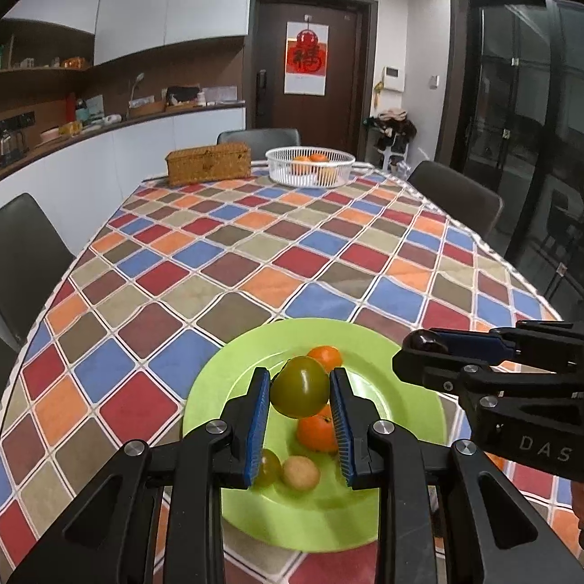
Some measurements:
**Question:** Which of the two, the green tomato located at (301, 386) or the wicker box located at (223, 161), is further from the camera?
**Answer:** the wicker box

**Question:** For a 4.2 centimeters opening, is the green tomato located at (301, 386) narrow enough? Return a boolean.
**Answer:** true

